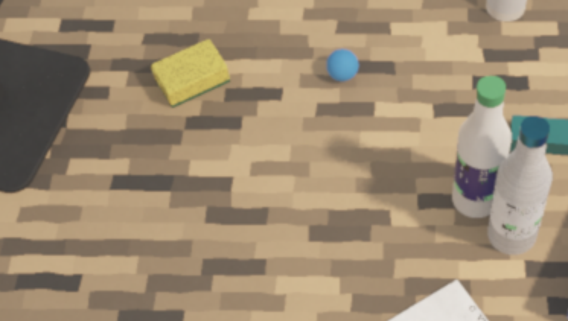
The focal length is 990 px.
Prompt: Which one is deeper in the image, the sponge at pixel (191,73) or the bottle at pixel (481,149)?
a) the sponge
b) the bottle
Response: a

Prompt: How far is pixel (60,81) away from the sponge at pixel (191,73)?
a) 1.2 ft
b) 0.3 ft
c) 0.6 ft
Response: c

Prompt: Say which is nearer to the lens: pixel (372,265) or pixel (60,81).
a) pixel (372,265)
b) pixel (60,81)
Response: a

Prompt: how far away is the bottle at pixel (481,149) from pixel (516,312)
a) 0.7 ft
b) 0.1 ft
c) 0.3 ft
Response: a

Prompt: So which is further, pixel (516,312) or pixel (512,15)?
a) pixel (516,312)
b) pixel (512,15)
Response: b

